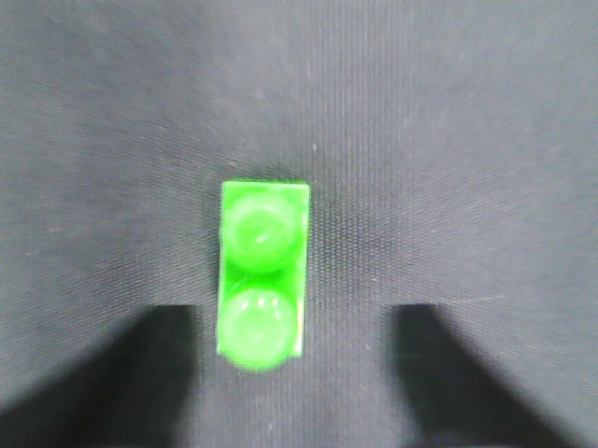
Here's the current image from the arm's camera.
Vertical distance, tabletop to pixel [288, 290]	4.2 centimeters.
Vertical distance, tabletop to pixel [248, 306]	5.1 centimeters.
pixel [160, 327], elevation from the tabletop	10.2 centimeters.
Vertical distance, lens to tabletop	19.5 centimeters.
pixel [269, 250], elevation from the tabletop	4.3 centimeters.
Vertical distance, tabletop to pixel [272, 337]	5.1 centimeters.
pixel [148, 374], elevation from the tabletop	11.6 centimeters.
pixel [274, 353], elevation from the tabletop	5.1 centimeters.
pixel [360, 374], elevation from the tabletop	0.0 centimeters.
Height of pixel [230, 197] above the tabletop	3.2 centimeters.
